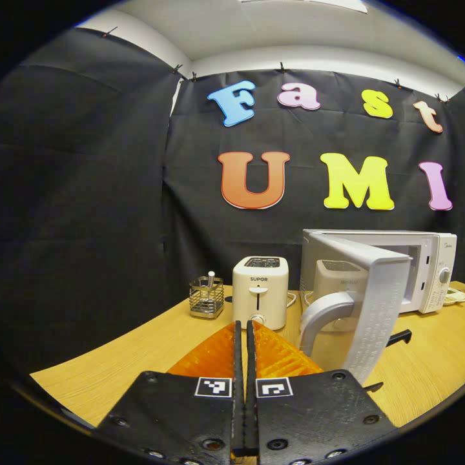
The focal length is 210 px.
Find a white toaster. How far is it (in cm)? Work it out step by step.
Pixel: (261, 272)
Edges: (232, 292), (287, 293)
Size in pixels = √((287 - 232)² + (293 - 292)²) = 55 px
Actual size ≈ 11.0 cm
Distance = focal length · actual size / size in pixels = 210 · 11.0 / 55 = 42.0 cm
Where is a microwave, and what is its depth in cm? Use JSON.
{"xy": [416, 243], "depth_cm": 35.8}
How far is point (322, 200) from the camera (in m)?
0.782
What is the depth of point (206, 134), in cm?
83.2
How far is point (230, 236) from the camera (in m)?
0.816
